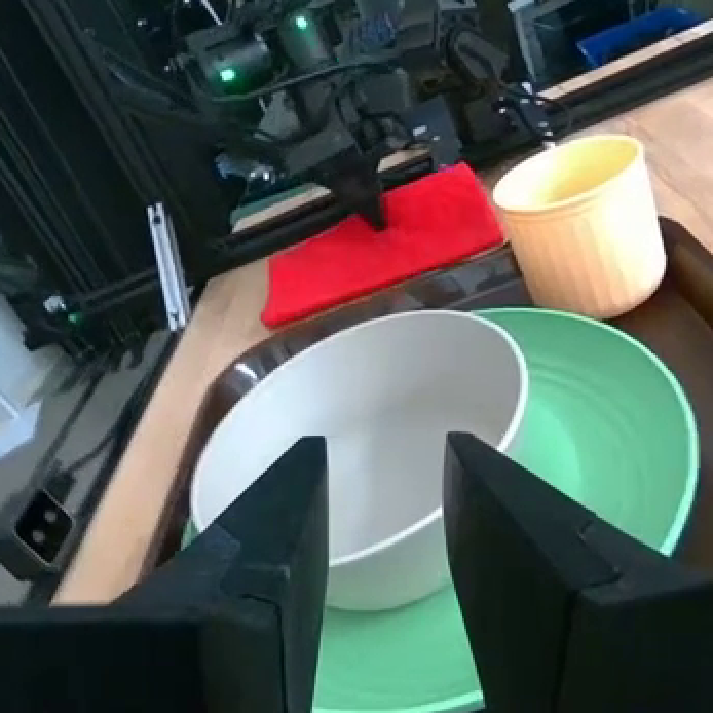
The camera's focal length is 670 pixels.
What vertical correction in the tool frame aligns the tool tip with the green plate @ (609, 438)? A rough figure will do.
10 centimetres down

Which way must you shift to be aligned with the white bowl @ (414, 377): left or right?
Right

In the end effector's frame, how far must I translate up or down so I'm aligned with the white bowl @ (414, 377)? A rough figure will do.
10 centimetres down

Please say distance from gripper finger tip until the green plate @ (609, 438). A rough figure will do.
Roughly 24 centimetres

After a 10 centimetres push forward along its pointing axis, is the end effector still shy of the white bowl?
Yes

